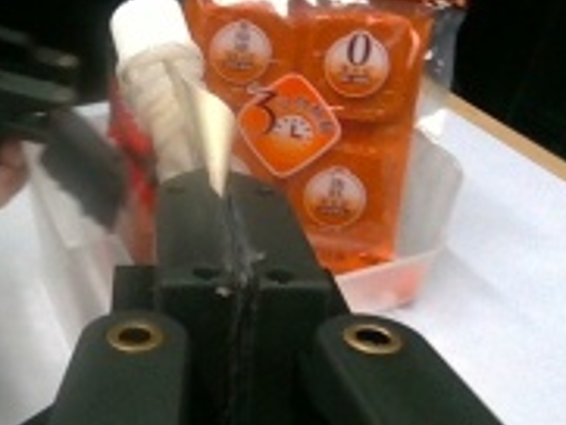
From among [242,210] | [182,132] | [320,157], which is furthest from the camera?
[320,157]

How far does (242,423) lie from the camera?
0.08 metres

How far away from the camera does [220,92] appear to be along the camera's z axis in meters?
0.41

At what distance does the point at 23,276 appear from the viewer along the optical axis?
41.6 centimetres

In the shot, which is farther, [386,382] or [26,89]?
[26,89]

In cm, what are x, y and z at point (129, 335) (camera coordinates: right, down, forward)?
(-1.6, 1.3, 7.2)

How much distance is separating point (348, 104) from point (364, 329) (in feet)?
1.14

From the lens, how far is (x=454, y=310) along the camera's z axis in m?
0.45

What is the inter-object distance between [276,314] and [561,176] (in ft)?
1.87

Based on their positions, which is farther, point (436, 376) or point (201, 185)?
point (201, 185)

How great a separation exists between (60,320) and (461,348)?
23.6cm

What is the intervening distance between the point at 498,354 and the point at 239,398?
0.37 m

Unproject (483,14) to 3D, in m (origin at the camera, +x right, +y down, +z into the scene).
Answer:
(0.451, -0.461, 1.684)

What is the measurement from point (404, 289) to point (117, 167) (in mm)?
261

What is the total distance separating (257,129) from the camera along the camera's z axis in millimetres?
416

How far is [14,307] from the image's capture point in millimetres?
394

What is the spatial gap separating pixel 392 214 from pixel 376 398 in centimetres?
37.3

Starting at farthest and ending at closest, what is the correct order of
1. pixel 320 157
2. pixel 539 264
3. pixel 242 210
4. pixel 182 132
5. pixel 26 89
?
pixel 539 264 → pixel 320 157 → pixel 26 89 → pixel 182 132 → pixel 242 210

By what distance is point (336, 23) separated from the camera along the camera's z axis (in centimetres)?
40.6

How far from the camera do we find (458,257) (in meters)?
0.50

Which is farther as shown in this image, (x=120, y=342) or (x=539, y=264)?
(x=539, y=264)

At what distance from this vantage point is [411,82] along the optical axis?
41.8 centimetres

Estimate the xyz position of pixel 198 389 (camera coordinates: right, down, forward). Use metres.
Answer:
(-0.010, 0.021, 0.080)
